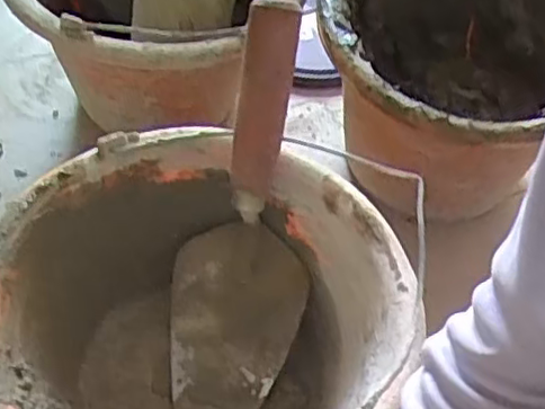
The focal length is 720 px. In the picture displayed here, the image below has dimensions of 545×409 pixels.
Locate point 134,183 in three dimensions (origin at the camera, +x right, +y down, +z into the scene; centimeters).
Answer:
(-9.0, -1.4, 46.6)

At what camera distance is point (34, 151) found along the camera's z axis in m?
0.64

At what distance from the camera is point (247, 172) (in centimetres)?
45.6

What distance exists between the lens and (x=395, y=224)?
634mm

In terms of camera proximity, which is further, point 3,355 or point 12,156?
point 12,156

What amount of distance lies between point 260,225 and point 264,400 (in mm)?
118

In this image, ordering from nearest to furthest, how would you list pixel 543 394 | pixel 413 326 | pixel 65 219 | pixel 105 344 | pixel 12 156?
1. pixel 543 394
2. pixel 413 326
3. pixel 65 219
4. pixel 105 344
5. pixel 12 156

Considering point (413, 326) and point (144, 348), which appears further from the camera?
point (144, 348)

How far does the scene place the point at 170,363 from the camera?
494 mm

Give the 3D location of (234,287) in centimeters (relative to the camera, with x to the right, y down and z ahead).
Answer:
(-2.6, 5.7, 49.3)

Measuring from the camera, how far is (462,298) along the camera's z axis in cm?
73.1

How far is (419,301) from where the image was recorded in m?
0.39

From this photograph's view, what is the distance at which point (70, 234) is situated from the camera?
460mm

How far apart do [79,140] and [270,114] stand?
0.29 metres

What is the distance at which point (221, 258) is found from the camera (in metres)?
0.49

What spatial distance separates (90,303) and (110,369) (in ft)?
0.16

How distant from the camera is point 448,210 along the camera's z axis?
60.8 centimetres

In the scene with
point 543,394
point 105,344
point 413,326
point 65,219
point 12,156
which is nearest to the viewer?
point 543,394

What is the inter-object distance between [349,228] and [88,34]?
0.23m

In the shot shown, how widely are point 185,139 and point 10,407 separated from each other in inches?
7.58

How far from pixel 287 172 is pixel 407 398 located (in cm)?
18.0

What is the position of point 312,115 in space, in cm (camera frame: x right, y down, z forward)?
(4.0, -8.8, 72.0)

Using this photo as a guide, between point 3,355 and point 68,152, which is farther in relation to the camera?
point 68,152
